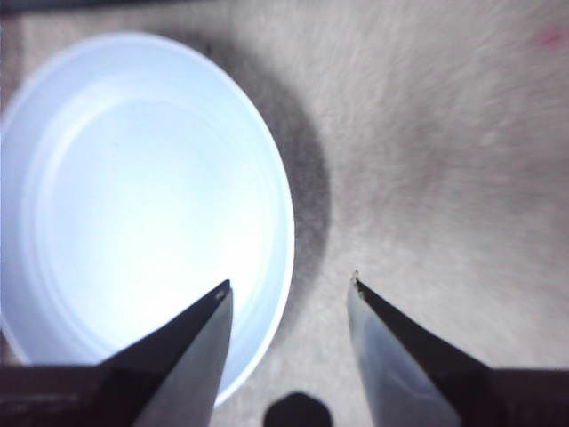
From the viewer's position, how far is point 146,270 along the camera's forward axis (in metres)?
0.234

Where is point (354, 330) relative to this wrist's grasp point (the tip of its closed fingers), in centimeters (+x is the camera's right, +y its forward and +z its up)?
(1.8, 0.0, -0.7)

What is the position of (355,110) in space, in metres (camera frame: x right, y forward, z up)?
(0.031, 0.193, 0.049)

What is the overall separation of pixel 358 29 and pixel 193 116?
9.7cm

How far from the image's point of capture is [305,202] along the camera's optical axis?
0.204 metres

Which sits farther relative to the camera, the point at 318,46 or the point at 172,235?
the point at 172,235

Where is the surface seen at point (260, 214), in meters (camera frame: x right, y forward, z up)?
(-0.016, 0.208, -0.001)

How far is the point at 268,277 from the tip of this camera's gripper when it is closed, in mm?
82

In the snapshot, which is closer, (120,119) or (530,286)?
(530,286)

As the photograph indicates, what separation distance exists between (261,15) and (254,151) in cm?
7.2

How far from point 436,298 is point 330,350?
5.8 centimetres

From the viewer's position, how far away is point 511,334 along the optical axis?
17.2 centimetres

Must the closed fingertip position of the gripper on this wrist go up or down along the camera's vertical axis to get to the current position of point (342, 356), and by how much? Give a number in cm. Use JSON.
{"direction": "down", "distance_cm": 4.2}

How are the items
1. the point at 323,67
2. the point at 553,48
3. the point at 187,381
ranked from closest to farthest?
the point at 187,381 → the point at 553,48 → the point at 323,67

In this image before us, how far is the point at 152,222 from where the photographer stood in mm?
233

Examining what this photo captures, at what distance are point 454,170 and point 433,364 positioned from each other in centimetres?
11.7

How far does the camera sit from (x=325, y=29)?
198 mm

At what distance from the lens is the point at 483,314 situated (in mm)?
176

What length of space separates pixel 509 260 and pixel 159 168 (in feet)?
0.605

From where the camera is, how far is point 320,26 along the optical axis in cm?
19.9

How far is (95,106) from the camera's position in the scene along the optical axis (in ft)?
0.779

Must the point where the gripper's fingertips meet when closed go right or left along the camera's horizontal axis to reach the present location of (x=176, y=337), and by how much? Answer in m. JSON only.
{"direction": "left", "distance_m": 0.027}

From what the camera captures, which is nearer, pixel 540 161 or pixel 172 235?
pixel 540 161

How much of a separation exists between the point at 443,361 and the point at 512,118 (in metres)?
0.128

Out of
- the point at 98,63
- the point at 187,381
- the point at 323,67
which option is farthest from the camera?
the point at 98,63

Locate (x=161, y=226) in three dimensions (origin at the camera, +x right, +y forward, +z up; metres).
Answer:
(-0.075, 0.231, -0.008)

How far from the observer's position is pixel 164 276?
230 mm
